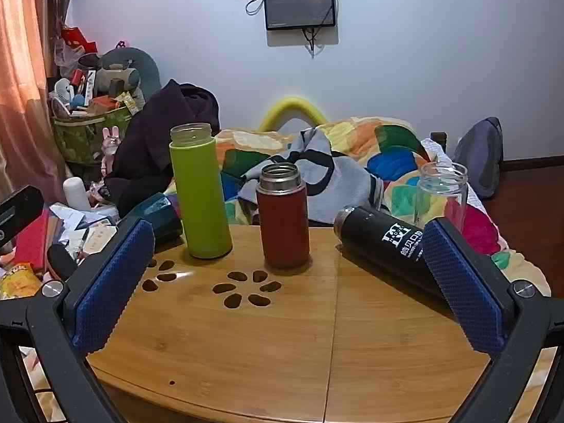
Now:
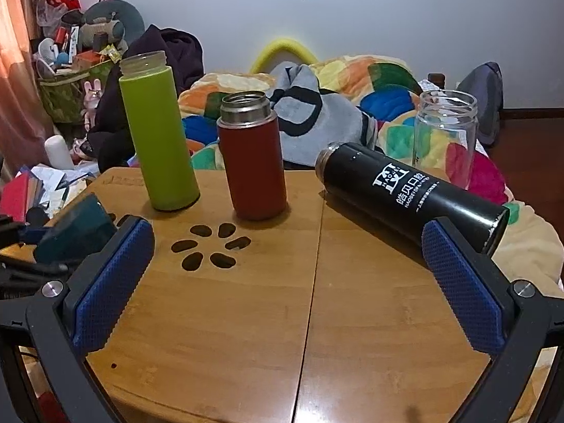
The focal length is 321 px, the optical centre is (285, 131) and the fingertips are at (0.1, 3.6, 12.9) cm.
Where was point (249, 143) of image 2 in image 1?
[282, 207]
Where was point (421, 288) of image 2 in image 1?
[418, 320]
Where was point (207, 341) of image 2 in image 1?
[251, 361]
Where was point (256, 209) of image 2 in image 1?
[284, 259]
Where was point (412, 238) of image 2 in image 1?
[412, 281]
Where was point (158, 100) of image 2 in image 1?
[204, 167]
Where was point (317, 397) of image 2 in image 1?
[342, 399]
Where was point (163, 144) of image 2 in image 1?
[204, 204]
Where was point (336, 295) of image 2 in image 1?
[352, 325]
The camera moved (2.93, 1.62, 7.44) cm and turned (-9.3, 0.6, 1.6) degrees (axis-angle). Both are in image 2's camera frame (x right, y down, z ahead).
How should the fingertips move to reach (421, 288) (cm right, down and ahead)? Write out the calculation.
In image 1: (418, 320)
Lens distortion: too large to triangulate
Depth by eye ~ 22.2 cm
Right of the camera ~ 11.1 cm
Down from the camera ~ 12.8 cm
Offset = (right, down, depth) - fingertips = (11.1, 12.8, 22.2) - (0.1, 3.6, 12.9) = (11.0, 9.2, 9.3) cm
Would the fingertips close on that exact spot? no
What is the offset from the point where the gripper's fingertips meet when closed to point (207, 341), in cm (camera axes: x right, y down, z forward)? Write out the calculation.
In image 1: (251, 361)
Lens distortion: too large to triangulate
Depth by eye ~ 19.3 cm
Right of the camera ~ -5.7 cm
Down from the camera ~ 15.4 cm
Offset = (right, down, depth) - fingertips = (-5.7, 15.4, 19.3) - (0.1, 3.6, 12.9) = (-5.8, 11.8, 6.4) cm
Would the fingertips close on that exact spot? no
